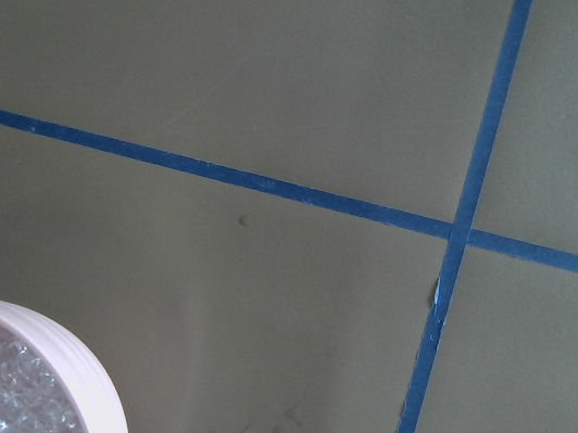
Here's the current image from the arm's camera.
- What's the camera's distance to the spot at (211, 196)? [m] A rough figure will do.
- Looks like 0.32 meters.
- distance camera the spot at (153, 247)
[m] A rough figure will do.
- 0.33 meters from the camera.
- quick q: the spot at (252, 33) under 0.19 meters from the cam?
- No.
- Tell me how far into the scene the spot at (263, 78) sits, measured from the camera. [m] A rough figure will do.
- I'd say 0.32 meters.
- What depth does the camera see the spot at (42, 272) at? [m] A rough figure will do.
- Somewhere near 0.34 meters.
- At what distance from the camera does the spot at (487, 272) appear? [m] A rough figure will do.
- The spot at (487, 272) sits about 0.30 meters away.
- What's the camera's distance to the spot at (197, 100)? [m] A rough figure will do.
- I'd estimate 0.33 meters.
